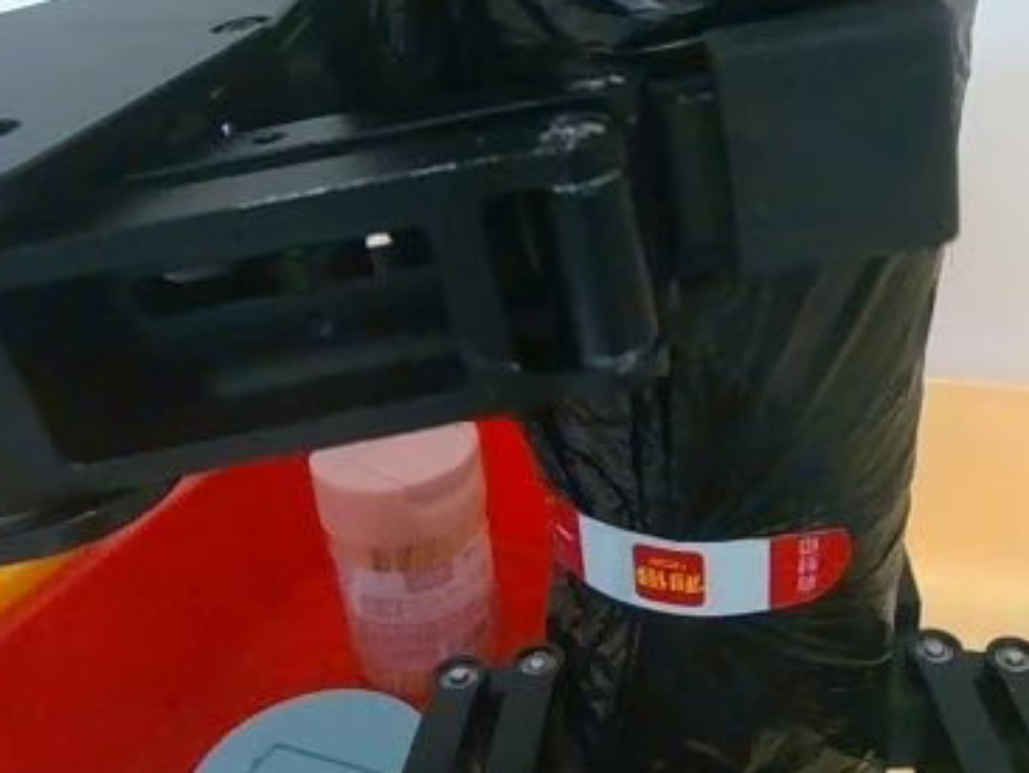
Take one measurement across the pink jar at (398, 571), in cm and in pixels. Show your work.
True size ≈ 4.4 cm
Edges: (341, 583), (490, 554)
Size in the image = √((490 − 341)² + (583 − 554)²) = 152 px
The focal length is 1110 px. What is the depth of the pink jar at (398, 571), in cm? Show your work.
Distance = focal length × true size / size in the image = 1110 × 4.4 / 152 = 32.1 cm
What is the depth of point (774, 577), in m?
0.118
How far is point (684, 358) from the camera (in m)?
0.100
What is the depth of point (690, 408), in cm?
10.3
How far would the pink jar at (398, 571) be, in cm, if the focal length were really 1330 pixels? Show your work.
Distance = focal length × true size / size in the image = 1330 × 4.4 / 152 = 38.5 cm
